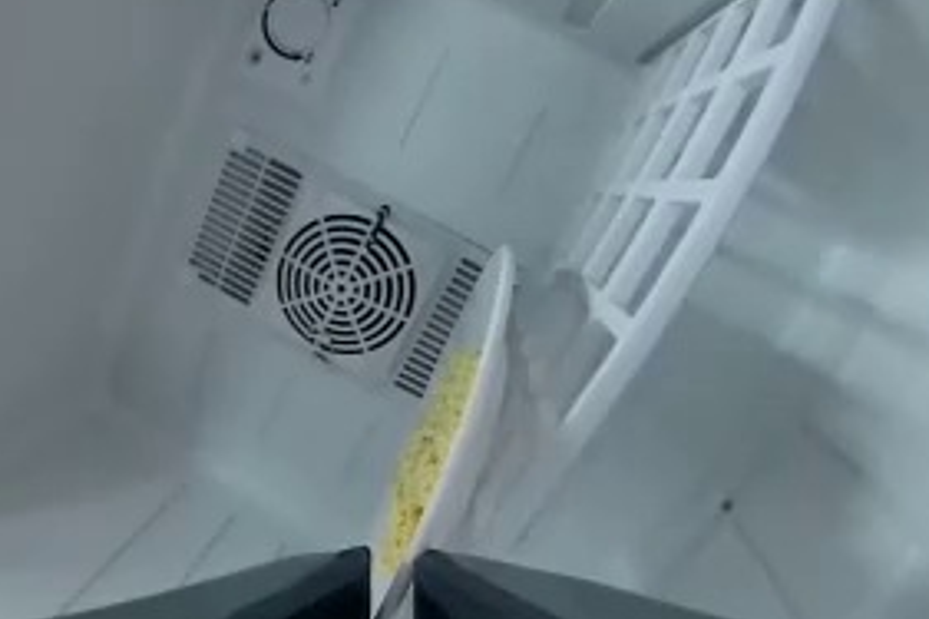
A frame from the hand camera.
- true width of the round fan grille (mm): 82
